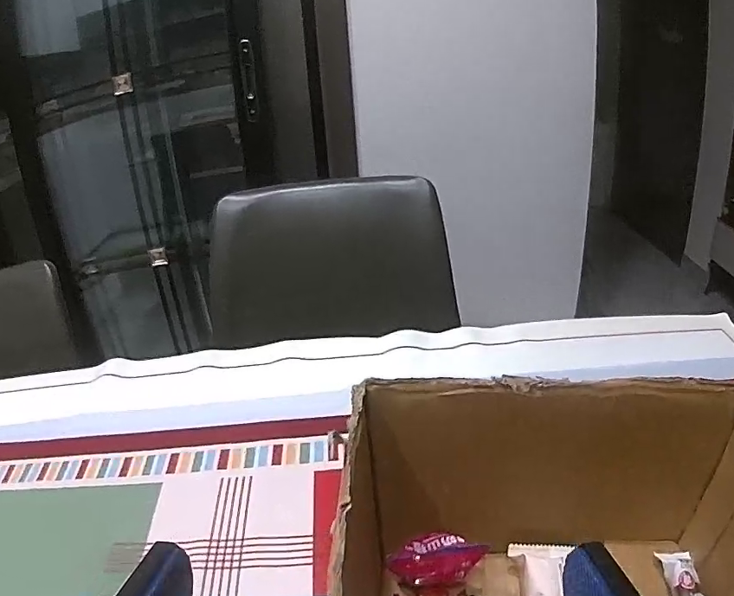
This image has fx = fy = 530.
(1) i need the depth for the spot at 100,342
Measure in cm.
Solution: 156.7 centimetres
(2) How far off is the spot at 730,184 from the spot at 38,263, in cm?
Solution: 256.0 centimetres
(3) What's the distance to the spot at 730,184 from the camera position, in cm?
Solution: 201.0 centimetres
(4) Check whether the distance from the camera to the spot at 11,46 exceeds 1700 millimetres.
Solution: No
